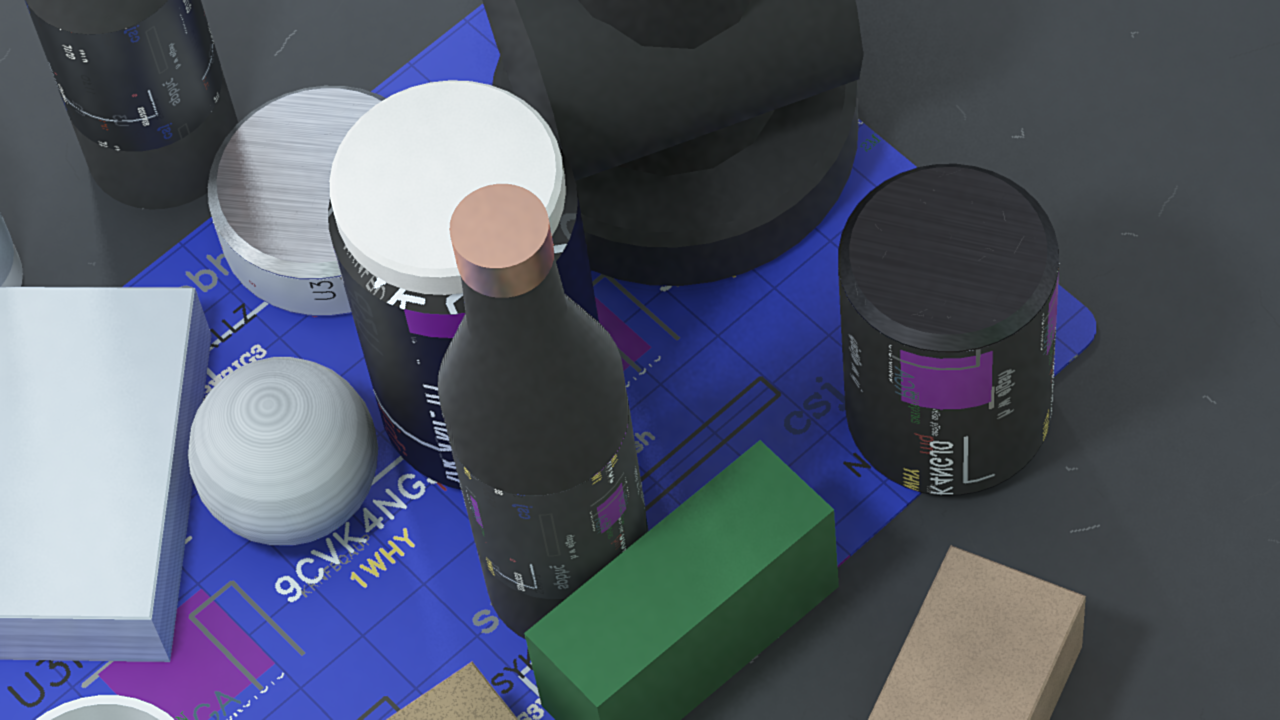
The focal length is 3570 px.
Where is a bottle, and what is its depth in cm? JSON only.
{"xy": [534, 414], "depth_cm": 112.1}
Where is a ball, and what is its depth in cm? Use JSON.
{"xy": [283, 451], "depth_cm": 122.9}
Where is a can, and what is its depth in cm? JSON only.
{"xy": [948, 327], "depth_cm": 117.9}
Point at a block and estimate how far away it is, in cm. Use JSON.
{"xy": [689, 598], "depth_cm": 119.4}
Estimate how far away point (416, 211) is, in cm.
116.9
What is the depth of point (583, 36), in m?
1.222
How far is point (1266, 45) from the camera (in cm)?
136.0
